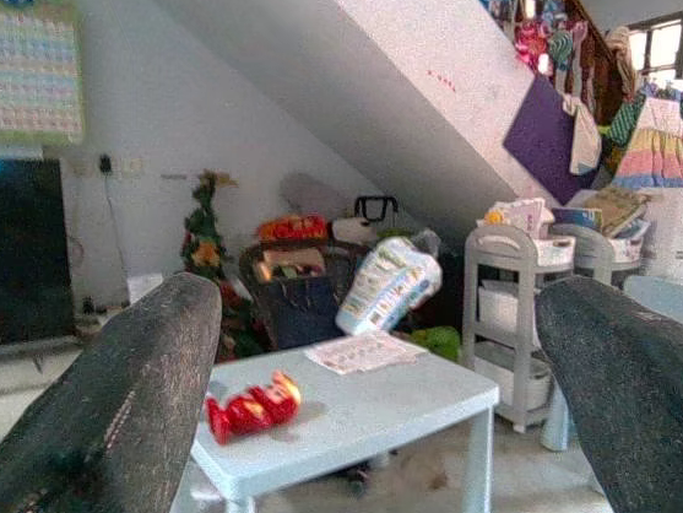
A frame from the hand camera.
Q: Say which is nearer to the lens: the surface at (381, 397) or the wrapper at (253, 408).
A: The wrapper at (253, 408)
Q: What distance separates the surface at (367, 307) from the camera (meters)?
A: 1.588 m
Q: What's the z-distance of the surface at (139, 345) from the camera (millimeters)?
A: 69 mm
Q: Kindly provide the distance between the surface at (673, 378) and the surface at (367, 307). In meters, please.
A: 1.531 m
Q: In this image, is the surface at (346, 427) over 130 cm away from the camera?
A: No
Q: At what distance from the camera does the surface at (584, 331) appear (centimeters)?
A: 8.4 cm
